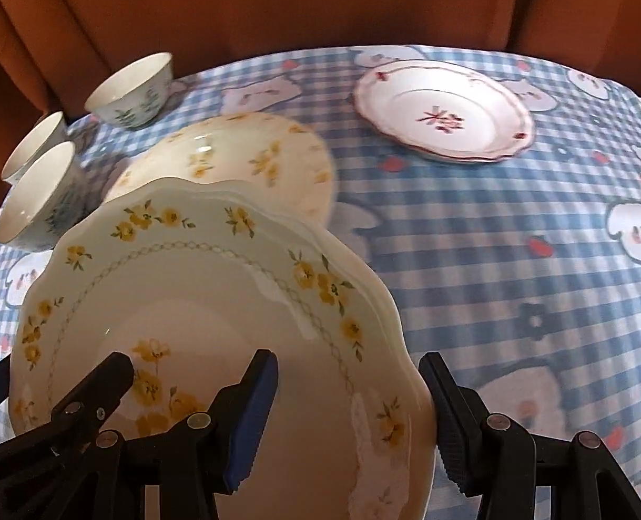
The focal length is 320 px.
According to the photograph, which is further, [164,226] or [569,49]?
[569,49]

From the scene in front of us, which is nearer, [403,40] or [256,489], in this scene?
[256,489]

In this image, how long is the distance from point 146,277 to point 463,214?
0.709 ft

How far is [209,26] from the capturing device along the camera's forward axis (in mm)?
338

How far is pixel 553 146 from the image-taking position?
10.41 inches

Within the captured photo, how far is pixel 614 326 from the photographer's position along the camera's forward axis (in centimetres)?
16.7

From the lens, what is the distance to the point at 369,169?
0.260m

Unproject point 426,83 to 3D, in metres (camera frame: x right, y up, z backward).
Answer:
(0.112, 0.194, -0.302)

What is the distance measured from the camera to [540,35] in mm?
316

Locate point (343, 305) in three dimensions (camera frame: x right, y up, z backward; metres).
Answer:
(0.008, -0.015, -0.108)

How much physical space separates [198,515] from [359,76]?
1.340 ft

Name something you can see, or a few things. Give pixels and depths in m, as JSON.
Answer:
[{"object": "round table", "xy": [558, 258], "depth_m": 0.201}]

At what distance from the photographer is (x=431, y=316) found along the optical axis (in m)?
0.193

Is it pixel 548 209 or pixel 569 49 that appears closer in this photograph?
pixel 548 209

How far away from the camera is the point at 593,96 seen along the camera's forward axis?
1.041 ft

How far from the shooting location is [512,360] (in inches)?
6.74

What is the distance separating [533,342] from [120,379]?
233 mm

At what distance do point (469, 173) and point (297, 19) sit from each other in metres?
0.311
